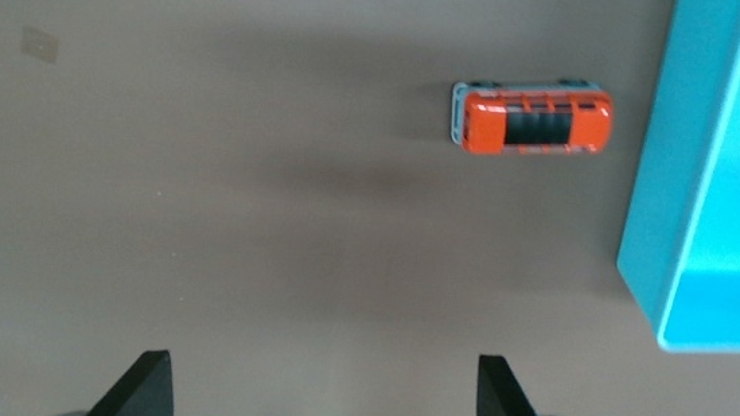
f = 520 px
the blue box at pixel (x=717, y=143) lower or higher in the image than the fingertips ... Higher
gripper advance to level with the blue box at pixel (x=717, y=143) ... 16.2 cm
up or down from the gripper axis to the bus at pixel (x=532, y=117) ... Up
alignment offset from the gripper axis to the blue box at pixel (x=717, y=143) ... 23.2 cm right, 6.3 cm up
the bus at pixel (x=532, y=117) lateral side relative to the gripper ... Right
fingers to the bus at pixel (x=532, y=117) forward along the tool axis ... 23.2 cm
